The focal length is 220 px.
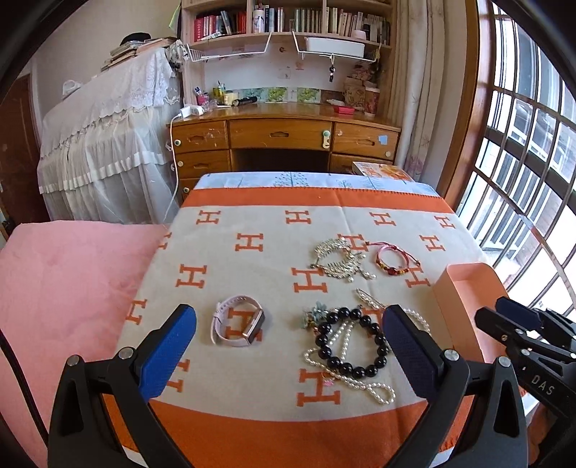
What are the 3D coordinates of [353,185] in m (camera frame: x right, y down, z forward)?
(0.165, -0.144, 0.517)

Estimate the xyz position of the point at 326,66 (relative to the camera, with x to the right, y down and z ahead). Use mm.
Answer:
(254, -1147, 1070)

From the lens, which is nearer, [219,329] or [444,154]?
[219,329]

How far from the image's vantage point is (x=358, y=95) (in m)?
1.059

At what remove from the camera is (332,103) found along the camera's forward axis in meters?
1.178

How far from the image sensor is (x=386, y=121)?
0.938 metres

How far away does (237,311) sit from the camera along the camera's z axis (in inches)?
10.61

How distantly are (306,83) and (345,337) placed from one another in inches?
58.64

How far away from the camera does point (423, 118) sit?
2.533 feet

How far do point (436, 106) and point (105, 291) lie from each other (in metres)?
1.397

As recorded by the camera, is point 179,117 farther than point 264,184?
Yes

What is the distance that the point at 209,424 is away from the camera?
16.3 centimetres

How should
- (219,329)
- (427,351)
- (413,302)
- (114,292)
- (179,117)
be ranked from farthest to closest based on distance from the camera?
(179,117), (114,292), (413,302), (219,329), (427,351)

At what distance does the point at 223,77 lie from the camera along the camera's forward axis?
1.129 meters

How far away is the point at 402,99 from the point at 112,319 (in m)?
1.353

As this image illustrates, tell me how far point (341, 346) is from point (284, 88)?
1.502 meters

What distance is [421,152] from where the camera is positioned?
2.881 ft
